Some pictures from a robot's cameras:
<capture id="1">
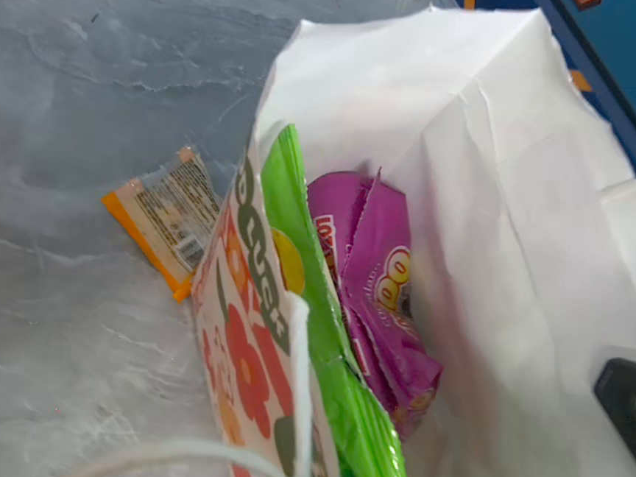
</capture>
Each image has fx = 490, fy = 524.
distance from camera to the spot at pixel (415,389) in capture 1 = 24.5 centimeters
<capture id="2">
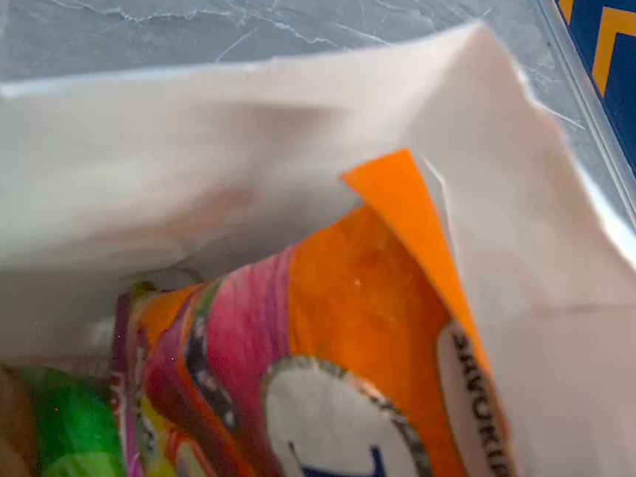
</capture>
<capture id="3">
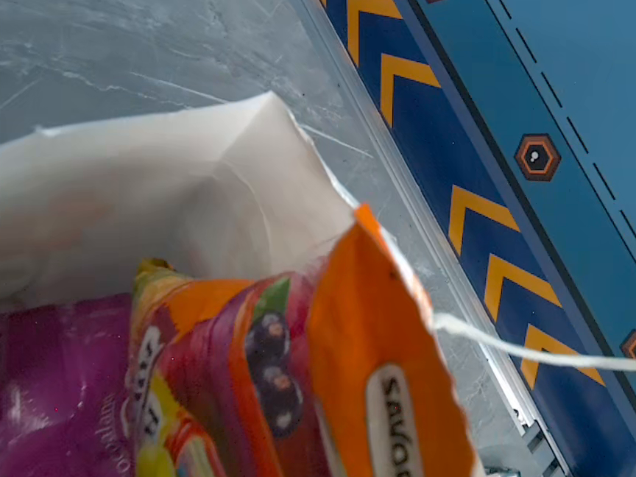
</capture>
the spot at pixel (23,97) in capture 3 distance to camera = 38.3 centimeters
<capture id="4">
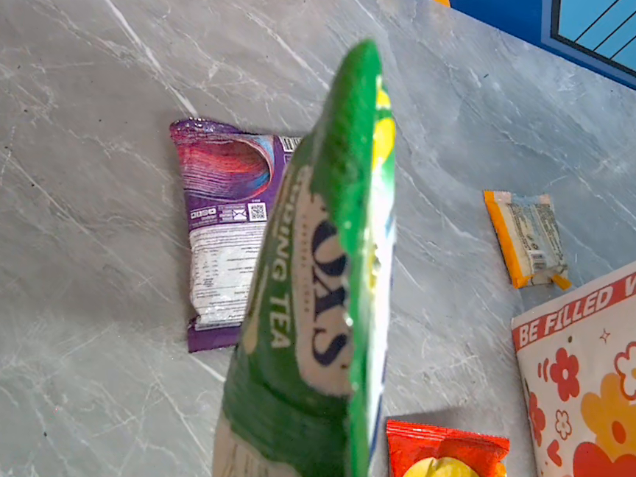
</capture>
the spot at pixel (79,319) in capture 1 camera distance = 36.6 centimeters
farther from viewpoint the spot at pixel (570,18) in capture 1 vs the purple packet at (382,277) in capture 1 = The spot at pixel (570,18) in capture 1
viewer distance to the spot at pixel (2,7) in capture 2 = 34.4 centimeters
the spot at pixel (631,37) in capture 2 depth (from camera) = 44.5 centimeters
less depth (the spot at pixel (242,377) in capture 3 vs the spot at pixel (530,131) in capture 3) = The spot at pixel (242,377) in capture 3
